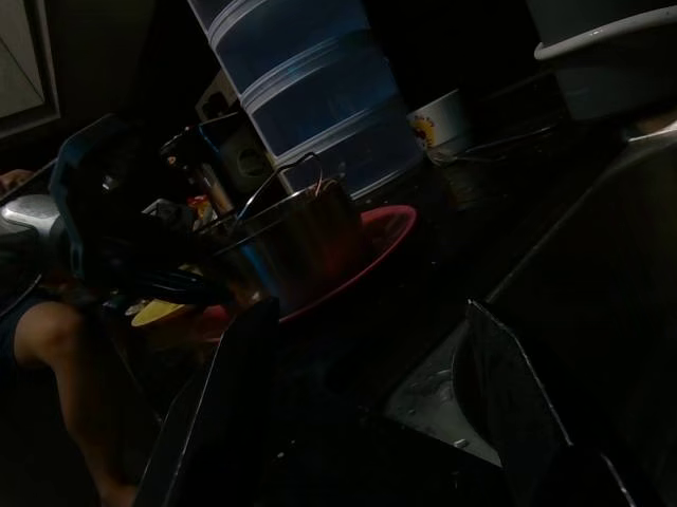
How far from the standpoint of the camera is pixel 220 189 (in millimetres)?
923

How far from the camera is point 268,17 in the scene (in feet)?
1.940

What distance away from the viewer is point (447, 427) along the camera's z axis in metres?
0.183

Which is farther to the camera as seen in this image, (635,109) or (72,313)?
(72,313)

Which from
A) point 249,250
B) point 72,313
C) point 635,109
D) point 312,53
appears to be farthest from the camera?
point 72,313

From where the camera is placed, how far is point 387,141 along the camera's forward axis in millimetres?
632

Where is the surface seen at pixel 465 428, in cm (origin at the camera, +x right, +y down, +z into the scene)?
(5.4, 7.7, 17.8)

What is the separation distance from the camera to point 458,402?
0.195 metres

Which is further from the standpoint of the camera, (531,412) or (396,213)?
(396,213)

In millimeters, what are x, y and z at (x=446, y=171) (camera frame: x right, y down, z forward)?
(144, -98, 564)

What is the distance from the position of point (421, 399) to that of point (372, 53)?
1.889 feet

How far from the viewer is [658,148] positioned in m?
0.356

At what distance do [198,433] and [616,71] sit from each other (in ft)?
1.487

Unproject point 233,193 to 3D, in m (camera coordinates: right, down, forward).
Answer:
(-0.228, -0.114, 0.938)

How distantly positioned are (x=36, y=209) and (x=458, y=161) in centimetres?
47.9

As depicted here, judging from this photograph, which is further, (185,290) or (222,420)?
(185,290)

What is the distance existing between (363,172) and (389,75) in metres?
0.168

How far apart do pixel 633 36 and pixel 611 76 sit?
0.108 feet

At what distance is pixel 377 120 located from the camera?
0.630m

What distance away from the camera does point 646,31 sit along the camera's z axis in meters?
0.359

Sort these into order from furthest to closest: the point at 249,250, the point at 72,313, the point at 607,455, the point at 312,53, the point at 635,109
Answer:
the point at 72,313
the point at 312,53
the point at 635,109
the point at 249,250
the point at 607,455

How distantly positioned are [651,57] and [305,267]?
13.65 inches

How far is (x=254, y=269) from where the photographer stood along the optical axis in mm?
308
